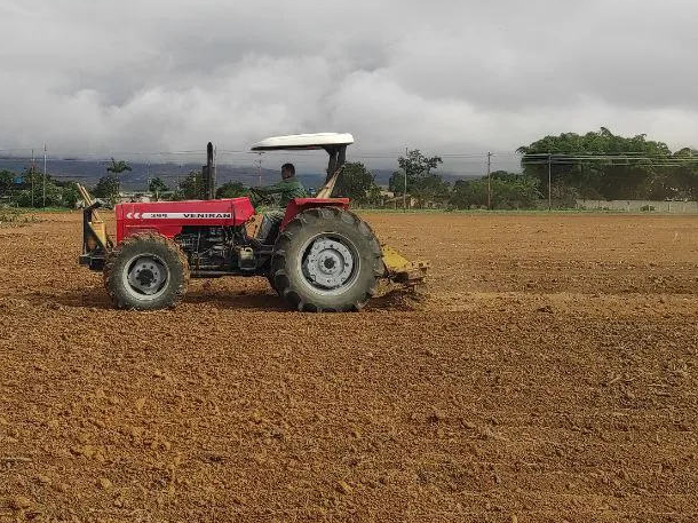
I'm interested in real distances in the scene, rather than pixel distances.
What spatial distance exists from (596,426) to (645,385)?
1.16 m

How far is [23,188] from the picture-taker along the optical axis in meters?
39.3

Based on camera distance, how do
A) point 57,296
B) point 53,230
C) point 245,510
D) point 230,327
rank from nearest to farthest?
1. point 245,510
2. point 230,327
3. point 57,296
4. point 53,230

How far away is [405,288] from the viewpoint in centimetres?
1039

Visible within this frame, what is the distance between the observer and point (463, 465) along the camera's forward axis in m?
4.87

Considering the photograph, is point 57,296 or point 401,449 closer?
point 401,449

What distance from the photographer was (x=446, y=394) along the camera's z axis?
6211 mm

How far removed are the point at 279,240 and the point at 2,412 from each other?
441cm

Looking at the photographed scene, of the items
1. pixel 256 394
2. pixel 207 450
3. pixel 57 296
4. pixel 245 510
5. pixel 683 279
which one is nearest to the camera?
pixel 245 510

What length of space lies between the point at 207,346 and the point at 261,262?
236cm

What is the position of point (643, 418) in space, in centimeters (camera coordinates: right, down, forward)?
(179, 95, 577)

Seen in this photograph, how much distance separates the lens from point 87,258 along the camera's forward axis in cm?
961

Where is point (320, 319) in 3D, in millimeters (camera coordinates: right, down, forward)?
(-304, 581, 9029)

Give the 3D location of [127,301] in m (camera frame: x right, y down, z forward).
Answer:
(-2.35, 0.42, 9.19)

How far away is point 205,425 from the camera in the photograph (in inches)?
211

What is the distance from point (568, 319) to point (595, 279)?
375 centimetres

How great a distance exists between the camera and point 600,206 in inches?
1638

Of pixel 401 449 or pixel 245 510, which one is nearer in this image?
pixel 245 510

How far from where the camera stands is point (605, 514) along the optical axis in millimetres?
4310

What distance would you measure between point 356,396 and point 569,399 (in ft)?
4.61

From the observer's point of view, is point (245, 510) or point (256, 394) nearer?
point (245, 510)

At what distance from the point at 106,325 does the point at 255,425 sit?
3.51 meters

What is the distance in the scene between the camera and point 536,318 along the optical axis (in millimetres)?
9189
